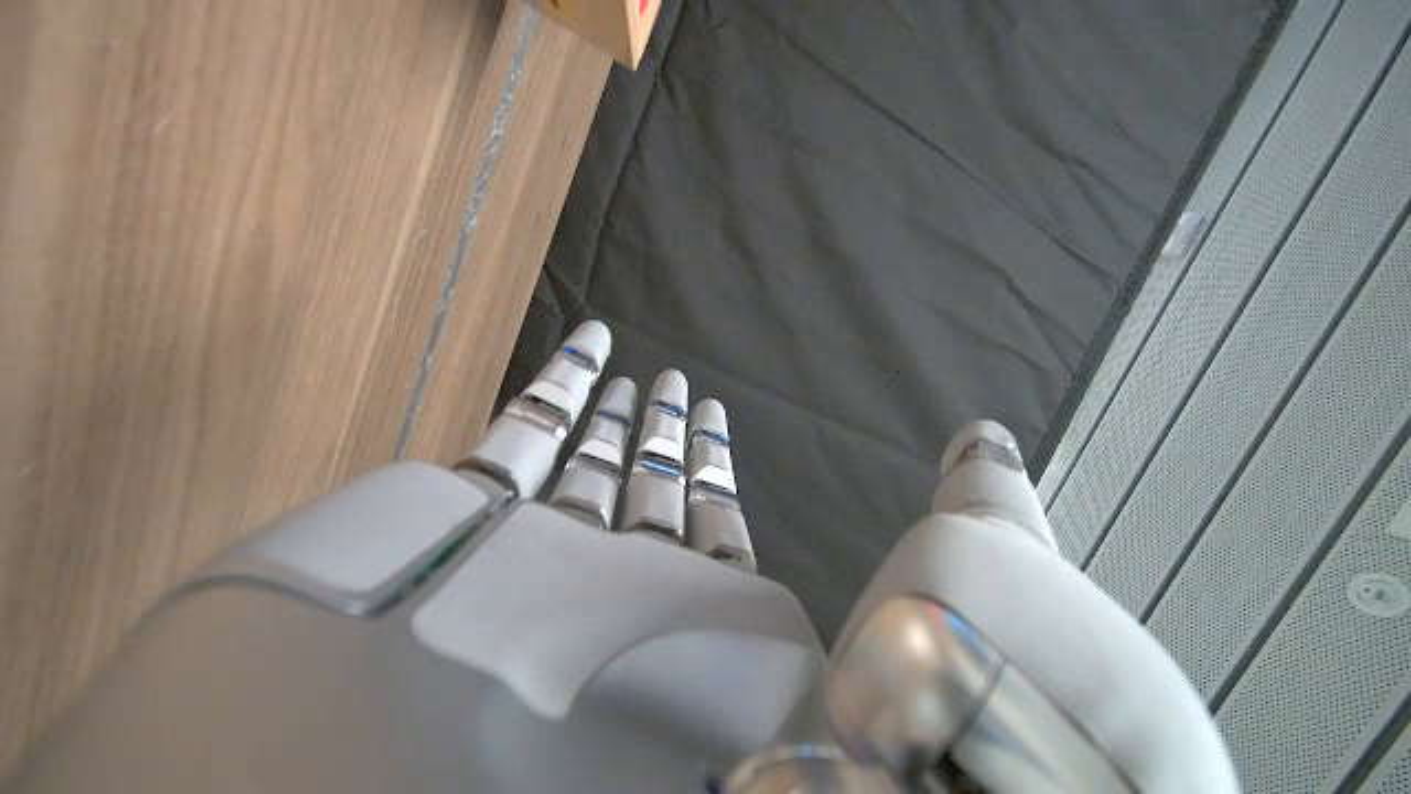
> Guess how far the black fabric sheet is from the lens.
679 mm.
